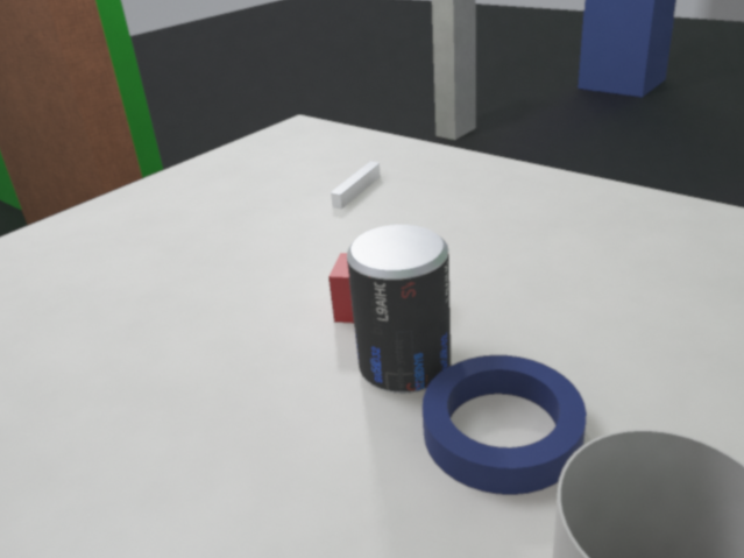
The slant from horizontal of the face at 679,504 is 89°.
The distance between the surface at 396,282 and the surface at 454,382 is 8.8 cm.
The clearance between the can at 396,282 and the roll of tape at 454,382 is 0.9 cm.
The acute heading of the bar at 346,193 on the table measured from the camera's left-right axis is 62°.
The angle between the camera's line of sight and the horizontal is 32°.
